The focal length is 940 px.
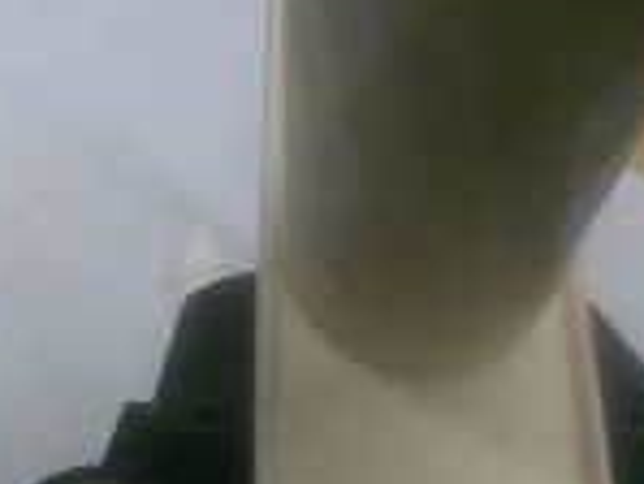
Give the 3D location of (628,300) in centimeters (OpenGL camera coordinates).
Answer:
(9.9, -1.9, -30.4)

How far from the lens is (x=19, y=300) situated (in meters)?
0.228

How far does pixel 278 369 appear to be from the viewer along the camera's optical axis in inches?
3.32

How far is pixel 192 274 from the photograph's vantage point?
0.252m

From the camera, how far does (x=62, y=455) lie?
0.203 metres

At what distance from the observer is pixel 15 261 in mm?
236

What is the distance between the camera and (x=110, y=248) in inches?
9.79

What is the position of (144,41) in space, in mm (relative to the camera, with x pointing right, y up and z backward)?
(-58, 65, -313)

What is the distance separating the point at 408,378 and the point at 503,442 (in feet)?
0.034

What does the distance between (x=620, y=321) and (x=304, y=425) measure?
23.5 cm

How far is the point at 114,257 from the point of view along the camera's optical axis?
0.811 ft

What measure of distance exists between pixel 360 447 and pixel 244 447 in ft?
0.033

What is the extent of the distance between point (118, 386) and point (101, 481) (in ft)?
0.496

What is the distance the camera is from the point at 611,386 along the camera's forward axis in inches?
3.46

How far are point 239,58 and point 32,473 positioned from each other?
0.560 feet

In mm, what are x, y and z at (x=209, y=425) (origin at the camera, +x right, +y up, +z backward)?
(-10, -16, -82)

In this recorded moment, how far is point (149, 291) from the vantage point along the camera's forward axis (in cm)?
24.3
